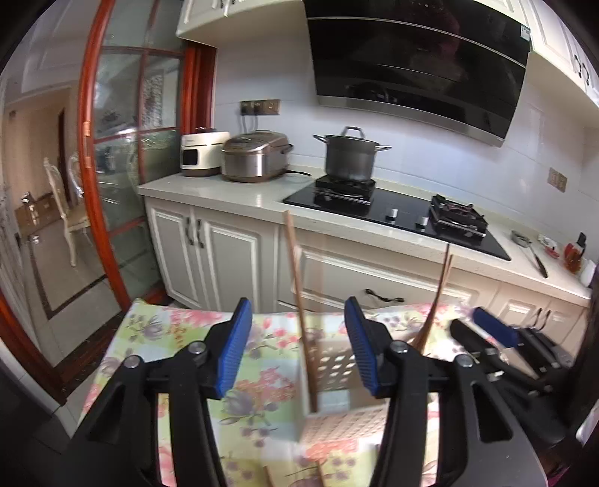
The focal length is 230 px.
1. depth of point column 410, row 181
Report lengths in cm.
101.7cm
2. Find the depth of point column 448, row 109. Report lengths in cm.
69.6cm
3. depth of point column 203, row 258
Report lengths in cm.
94.8cm
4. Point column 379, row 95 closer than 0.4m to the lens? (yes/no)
no
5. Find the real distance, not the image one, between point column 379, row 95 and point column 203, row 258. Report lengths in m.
1.042m
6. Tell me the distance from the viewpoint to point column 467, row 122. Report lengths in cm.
68.9cm
